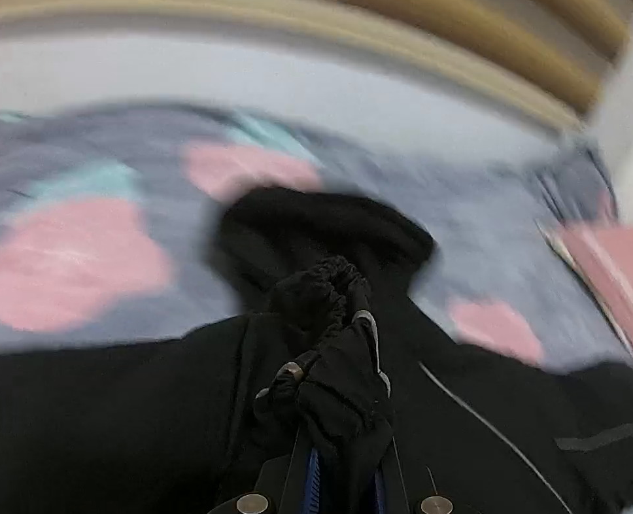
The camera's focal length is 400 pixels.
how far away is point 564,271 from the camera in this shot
58.9cm
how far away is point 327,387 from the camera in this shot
9.5cm
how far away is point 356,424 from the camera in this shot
9.0cm
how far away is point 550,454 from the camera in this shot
28.6cm
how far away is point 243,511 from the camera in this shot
6.7cm
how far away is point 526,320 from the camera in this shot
43.9cm
